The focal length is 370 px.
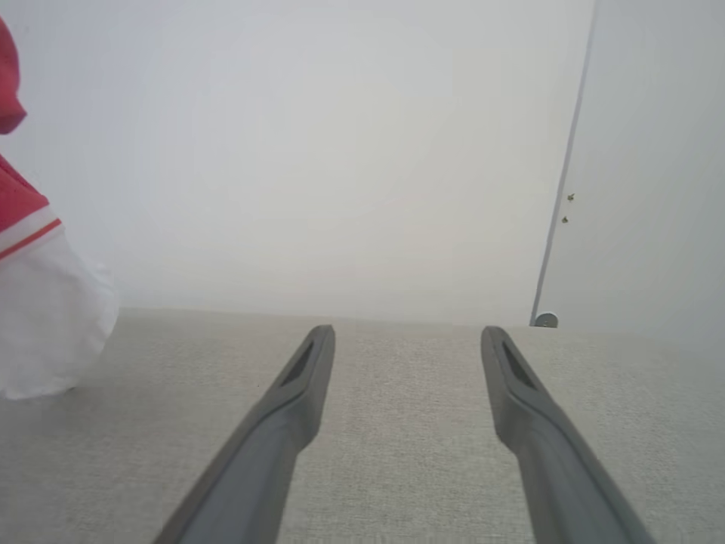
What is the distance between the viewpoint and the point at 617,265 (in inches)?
24.09

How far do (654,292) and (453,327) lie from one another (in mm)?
464

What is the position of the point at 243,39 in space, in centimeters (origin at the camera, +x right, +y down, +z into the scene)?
(-15.4, -30.5, 50.5)

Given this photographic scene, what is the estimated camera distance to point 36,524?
220 millimetres

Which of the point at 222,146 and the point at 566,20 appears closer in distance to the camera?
the point at 566,20

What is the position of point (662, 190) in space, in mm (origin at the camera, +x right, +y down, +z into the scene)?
(491, -133, 558)

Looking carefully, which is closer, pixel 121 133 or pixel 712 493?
pixel 712 493

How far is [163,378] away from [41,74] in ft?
1.65

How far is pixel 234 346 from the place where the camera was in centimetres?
38.4

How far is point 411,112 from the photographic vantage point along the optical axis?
519 mm

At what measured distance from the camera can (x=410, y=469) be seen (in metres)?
0.24

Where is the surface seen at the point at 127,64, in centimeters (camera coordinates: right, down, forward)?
(-31.6, -28.0, 53.1)

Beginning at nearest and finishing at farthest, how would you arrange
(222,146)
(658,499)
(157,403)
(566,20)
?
(658,499) → (157,403) → (566,20) → (222,146)

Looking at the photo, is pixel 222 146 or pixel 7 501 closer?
pixel 7 501

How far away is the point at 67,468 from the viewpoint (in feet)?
0.83

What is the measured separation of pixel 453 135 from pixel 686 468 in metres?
0.45

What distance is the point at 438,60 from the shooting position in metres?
0.49

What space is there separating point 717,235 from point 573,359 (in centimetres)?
46.9

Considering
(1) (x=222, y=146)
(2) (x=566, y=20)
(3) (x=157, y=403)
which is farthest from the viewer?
(1) (x=222, y=146)

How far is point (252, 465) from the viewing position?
72 mm

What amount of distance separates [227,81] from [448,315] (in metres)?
0.48

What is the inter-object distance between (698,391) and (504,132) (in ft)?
1.27

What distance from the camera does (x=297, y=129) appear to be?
21.42 inches
